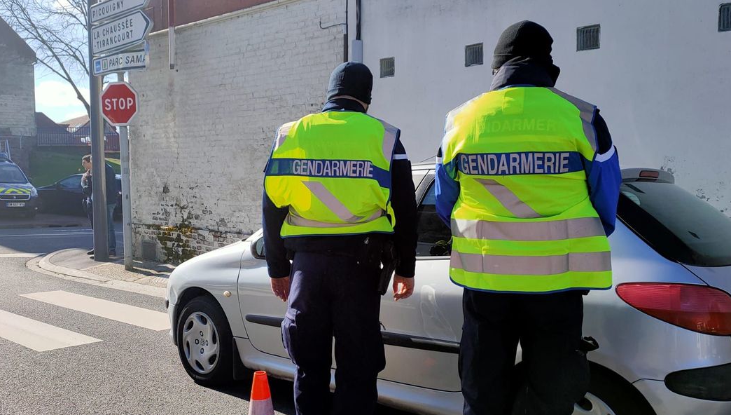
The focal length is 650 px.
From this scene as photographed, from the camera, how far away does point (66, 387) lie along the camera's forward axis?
14.7ft

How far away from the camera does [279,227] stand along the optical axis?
307cm

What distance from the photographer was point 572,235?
2.37m

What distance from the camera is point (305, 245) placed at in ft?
9.60

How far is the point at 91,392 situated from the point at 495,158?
339 centimetres

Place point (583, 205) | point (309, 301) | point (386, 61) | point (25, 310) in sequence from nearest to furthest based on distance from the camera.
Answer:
point (583, 205) < point (309, 301) < point (25, 310) < point (386, 61)

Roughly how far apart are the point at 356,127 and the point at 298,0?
7069mm

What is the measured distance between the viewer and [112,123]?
30.8ft

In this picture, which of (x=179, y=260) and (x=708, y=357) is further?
(x=179, y=260)

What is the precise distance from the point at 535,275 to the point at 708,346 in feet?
2.75

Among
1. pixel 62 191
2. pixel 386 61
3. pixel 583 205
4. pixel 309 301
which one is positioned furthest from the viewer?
pixel 62 191

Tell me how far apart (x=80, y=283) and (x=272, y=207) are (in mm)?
7275

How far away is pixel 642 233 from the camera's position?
290 centimetres

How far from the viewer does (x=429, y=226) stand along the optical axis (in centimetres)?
353

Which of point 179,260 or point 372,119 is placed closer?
point 372,119

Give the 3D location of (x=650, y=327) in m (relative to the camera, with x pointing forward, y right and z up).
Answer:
(2.66, 1.16, -0.49)

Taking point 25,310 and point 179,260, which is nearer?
point 25,310

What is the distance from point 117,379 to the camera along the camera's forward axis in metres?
4.69

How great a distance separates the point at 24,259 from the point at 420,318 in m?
10.8

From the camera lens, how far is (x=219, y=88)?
1053 centimetres

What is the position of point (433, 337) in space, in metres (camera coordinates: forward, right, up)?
(3.25, 0.34, -0.65)

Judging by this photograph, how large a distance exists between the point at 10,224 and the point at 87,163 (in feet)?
27.8

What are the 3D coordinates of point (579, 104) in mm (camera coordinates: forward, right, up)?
(2454, 802, 385)
